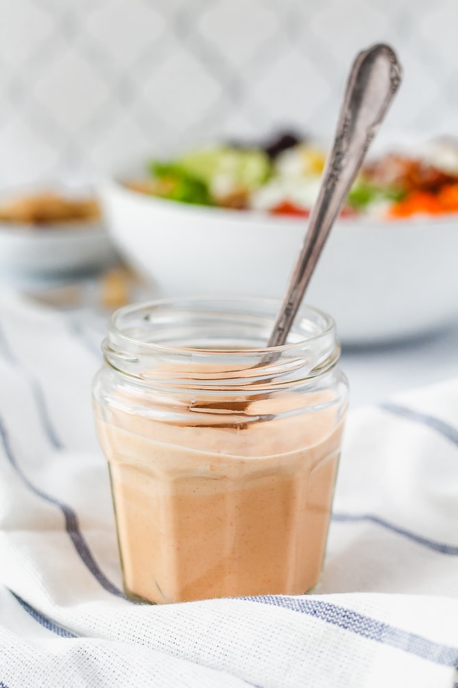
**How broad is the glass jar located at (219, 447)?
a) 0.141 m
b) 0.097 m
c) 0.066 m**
c

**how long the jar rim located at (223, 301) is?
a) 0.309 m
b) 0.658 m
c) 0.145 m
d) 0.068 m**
d

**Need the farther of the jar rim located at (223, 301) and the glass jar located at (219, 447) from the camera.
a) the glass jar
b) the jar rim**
b

